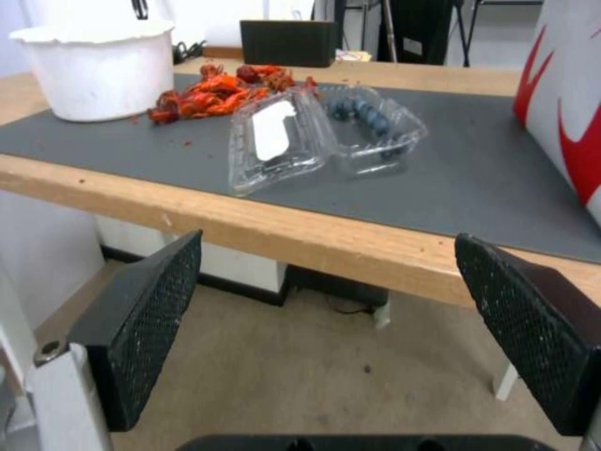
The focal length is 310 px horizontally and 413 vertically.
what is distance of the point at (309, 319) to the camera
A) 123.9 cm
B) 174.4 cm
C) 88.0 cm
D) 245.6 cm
A
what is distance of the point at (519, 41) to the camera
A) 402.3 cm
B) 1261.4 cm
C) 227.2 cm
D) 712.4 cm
C
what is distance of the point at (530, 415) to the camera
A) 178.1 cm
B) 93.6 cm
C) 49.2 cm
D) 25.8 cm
B
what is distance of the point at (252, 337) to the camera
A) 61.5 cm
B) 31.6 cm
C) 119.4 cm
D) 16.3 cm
C
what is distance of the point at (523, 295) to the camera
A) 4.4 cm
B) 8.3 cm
B
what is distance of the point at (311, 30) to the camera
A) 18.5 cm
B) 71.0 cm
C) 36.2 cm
B
